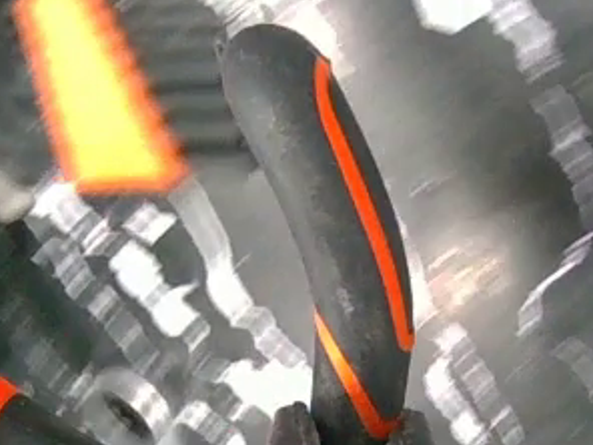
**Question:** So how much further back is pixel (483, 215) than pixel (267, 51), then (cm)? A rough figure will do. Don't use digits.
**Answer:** six centimetres

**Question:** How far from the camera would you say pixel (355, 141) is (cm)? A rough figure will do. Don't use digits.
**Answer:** thirteen centimetres

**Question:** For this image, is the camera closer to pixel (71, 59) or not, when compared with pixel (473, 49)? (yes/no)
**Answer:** no

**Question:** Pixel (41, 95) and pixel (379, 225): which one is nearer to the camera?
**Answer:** pixel (379, 225)

